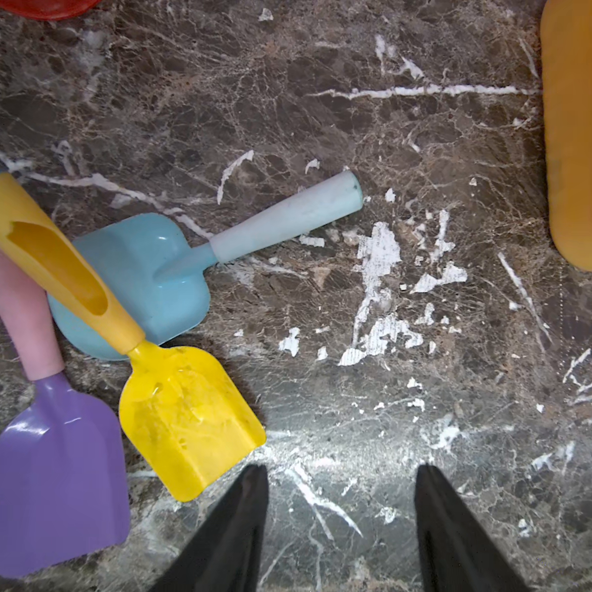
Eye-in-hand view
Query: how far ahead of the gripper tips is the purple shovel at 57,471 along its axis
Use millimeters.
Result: about 67 millimeters
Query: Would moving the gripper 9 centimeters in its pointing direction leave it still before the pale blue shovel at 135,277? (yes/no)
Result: yes
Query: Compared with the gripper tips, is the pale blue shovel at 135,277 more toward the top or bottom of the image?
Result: top
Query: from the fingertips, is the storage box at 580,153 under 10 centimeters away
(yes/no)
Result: no
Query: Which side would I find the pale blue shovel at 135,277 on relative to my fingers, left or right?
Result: left
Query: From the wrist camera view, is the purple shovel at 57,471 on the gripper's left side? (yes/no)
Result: yes
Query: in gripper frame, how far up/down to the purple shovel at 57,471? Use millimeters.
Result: 87 millimeters down
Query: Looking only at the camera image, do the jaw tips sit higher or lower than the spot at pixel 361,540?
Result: higher
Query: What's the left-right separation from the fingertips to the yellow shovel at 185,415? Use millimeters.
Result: 104 millimeters to the left
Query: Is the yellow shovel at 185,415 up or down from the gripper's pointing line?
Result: down
